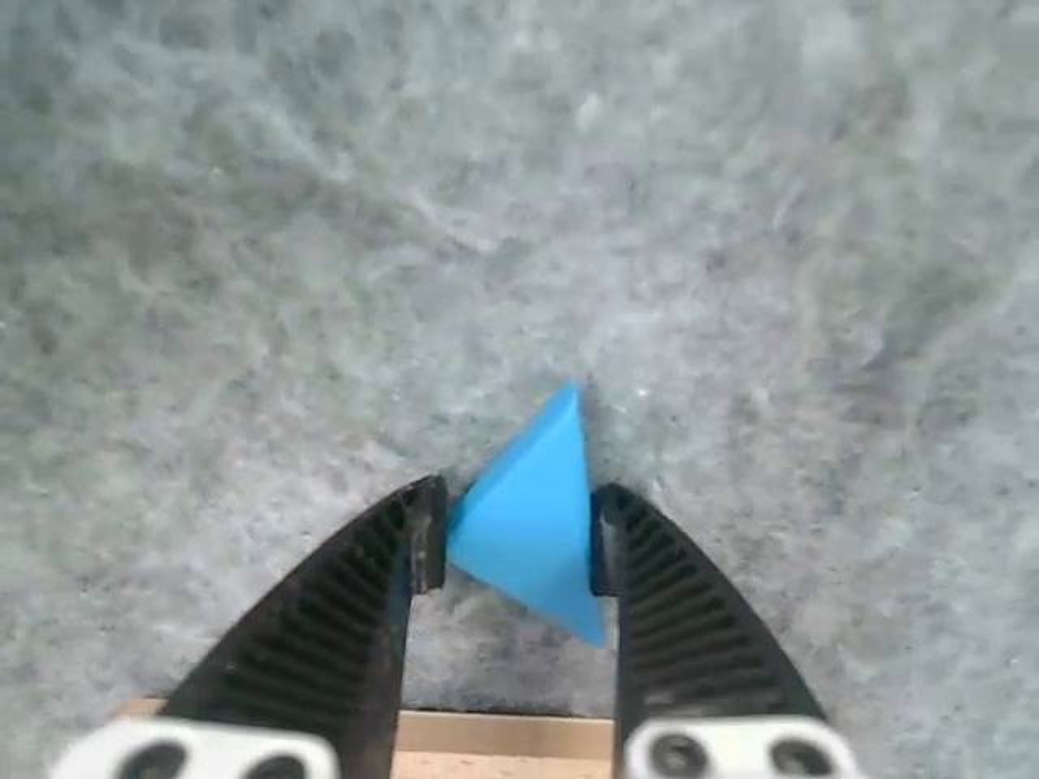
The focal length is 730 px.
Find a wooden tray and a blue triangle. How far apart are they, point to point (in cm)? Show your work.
Wooden tray: pixel (487, 735), depth: about 14.3 cm
Blue triangle: pixel (530, 512), depth: about 11.6 cm
Gap across the image: about 4.9 cm
Depth gap = 14.3 - 11.6 = 2.7 cm
Straight-line distance = sqrt(gap across the image^2 + depth gap^2) = sqrt(4.9^2 + 2.7^2) = 5.6 cm
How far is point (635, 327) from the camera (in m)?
0.11
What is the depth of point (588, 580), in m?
0.12
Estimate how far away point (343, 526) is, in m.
0.11
